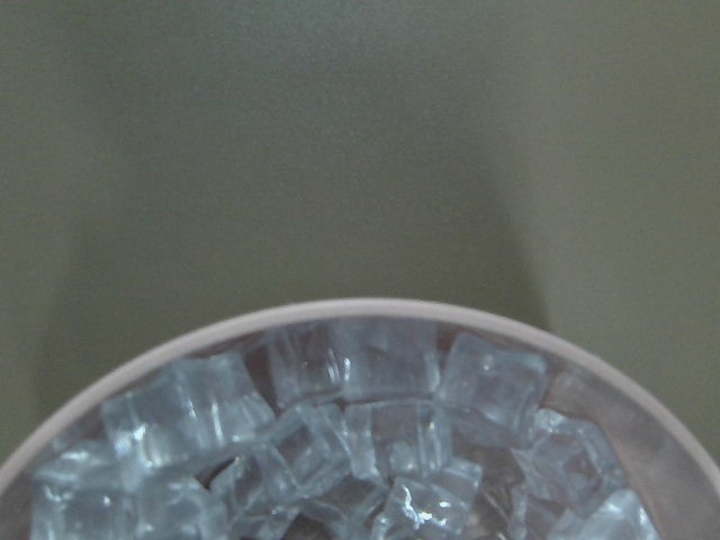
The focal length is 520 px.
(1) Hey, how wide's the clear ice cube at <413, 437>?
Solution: 3 cm
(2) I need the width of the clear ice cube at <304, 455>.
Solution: 3 cm
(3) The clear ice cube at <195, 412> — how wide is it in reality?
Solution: 3 cm
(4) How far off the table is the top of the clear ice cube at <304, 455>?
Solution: 5 cm
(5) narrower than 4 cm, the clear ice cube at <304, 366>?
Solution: yep
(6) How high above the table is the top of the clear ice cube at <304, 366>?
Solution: 5 cm
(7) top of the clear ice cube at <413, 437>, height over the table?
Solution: 5 cm
